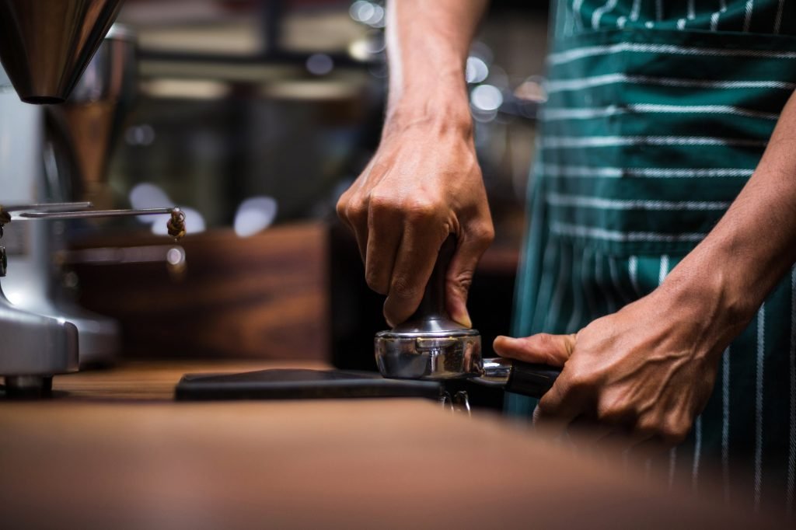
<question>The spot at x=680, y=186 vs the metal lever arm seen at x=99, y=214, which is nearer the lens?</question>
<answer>It looks like the metal lever arm seen at x=99, y=214 is nearer.</answer>
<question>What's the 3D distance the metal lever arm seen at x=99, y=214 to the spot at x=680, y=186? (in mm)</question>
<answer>Roughly 497 mm in a straight line.</answer>
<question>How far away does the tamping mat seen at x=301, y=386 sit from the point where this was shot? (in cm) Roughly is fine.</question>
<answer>Looks like 80 cm.</answer>
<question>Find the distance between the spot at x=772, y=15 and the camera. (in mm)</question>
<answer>Roughly 1089 mm from the viewpoint.</answer>
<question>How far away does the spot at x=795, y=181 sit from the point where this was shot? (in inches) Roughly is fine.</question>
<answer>Close to 37 in.</answer>
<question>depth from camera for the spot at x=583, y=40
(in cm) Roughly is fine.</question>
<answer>The spot at x=583, y=40 sits about 119 cm away.</answer>
